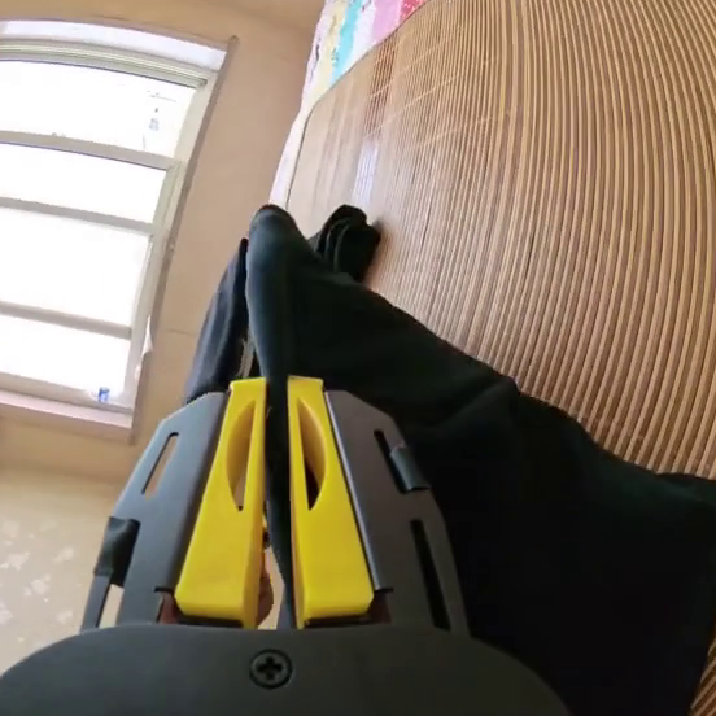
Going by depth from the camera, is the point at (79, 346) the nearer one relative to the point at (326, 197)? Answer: no
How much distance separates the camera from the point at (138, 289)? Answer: 1.42 m
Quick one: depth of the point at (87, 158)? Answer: 1.22 m
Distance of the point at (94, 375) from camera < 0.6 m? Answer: no
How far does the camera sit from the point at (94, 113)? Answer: 1.19 m
